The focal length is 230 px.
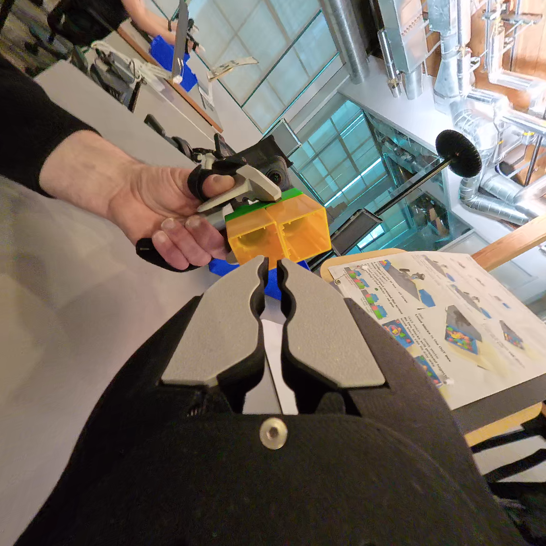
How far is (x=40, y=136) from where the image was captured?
0.673 feet

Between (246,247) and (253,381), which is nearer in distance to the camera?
(253,381)

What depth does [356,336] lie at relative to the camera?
0.08m

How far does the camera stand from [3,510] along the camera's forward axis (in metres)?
0.14

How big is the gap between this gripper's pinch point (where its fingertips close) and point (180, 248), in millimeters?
116

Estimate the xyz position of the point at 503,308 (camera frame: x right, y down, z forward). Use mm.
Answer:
(466, 72, 464)

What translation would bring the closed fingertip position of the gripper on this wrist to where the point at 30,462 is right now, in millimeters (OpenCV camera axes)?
(-164, 135, 10)

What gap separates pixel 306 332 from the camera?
8.0 centimetres

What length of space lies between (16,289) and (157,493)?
264 mm

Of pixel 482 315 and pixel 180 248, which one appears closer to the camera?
pixel 180 248

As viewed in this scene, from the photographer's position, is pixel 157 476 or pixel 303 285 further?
pixel 303 285

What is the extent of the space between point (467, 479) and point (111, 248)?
372mm

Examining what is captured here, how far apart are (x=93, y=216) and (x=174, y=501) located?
0.37 metres

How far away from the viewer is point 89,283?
0.843 ft

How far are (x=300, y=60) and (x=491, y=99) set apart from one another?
343.6cm

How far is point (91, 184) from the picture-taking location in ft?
0.72

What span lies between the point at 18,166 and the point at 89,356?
0.18 m

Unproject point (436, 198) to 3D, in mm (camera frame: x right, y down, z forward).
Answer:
(2849, -1302, 3994)

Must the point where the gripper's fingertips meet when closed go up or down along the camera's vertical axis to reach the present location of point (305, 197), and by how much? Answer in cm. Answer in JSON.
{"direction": "up", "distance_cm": 4.8}

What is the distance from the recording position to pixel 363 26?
374.9 cm

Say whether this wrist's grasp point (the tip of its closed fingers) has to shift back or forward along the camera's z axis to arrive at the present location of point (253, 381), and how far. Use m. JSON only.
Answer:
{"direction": "back", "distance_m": 0.071}

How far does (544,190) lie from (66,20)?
4.25 meters

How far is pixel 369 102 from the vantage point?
3960mm

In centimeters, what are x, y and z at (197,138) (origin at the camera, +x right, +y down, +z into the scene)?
(-42.9, -76.3, 129.5)

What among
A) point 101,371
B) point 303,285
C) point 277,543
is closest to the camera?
point 277,543

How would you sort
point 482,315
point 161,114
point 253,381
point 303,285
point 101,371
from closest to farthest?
1. point 253,381
2. point 303,285
3. point 101,371
4. point 482,315
5. point 161,114

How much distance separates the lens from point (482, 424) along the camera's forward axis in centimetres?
30.1
